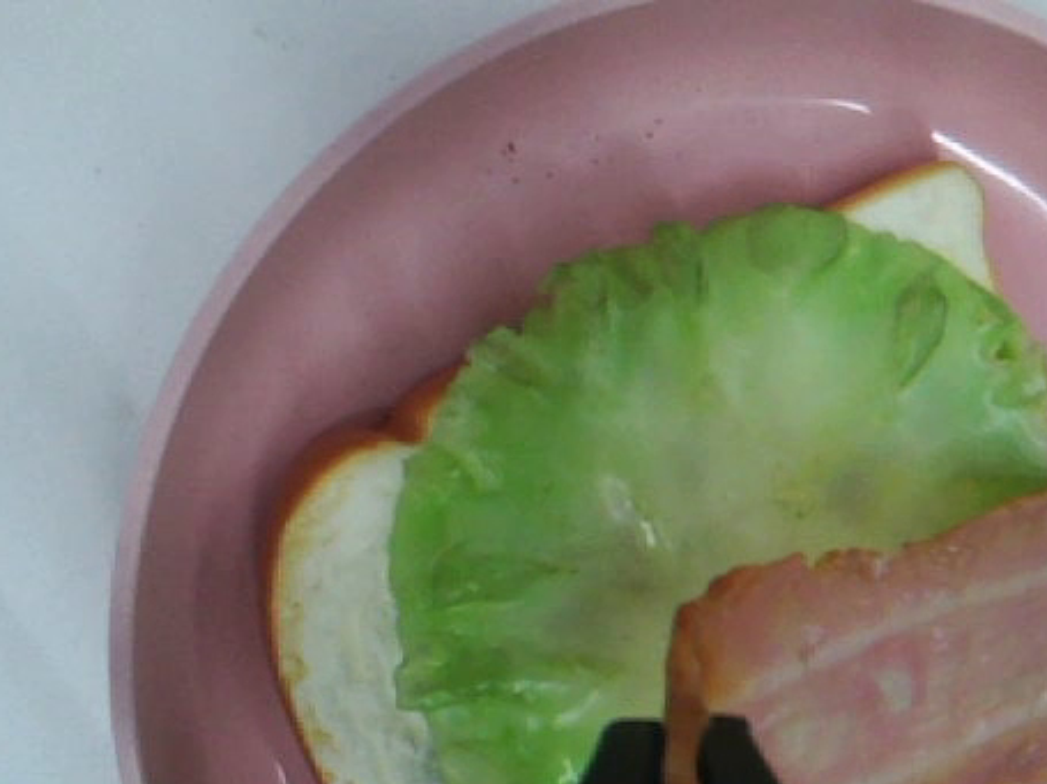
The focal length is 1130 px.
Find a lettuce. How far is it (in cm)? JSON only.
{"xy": [767, 385], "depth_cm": 17.4}
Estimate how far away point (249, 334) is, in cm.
16.5
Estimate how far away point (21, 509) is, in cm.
18.4
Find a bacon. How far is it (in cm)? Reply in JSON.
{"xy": [930, 677], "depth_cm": 14.3}
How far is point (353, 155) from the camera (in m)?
0.159
